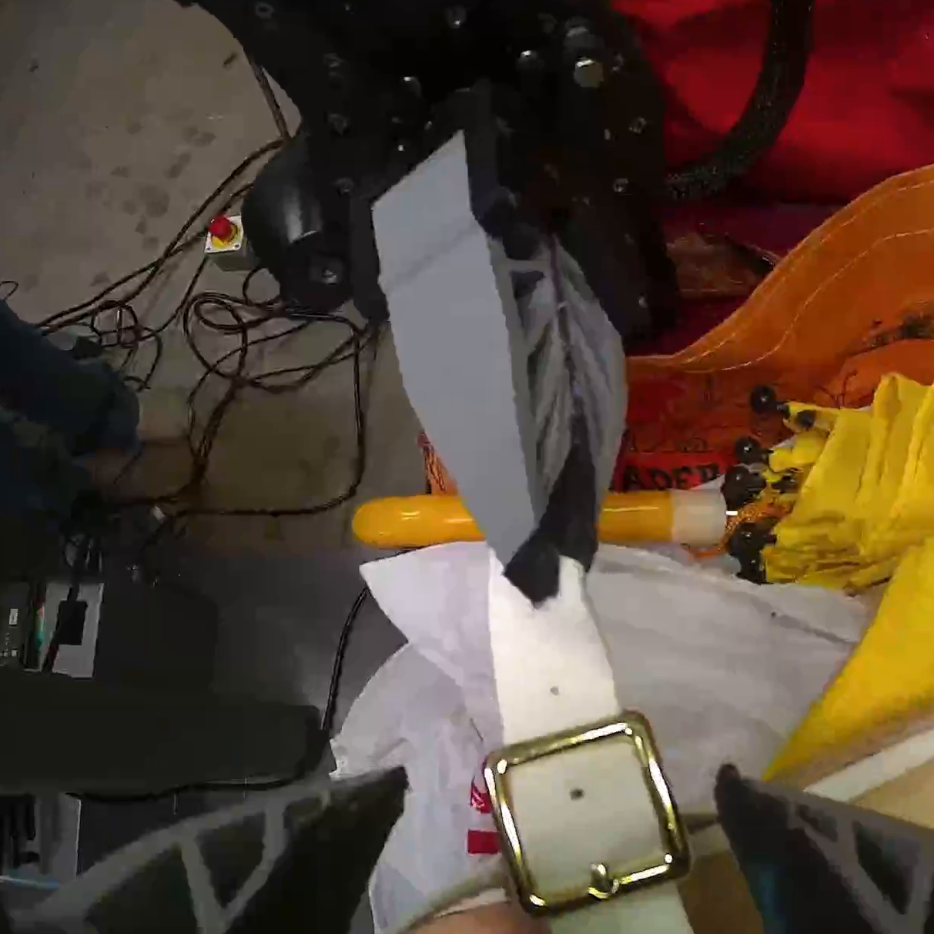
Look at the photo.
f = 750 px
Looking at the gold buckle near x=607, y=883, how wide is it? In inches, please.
1.1 inches
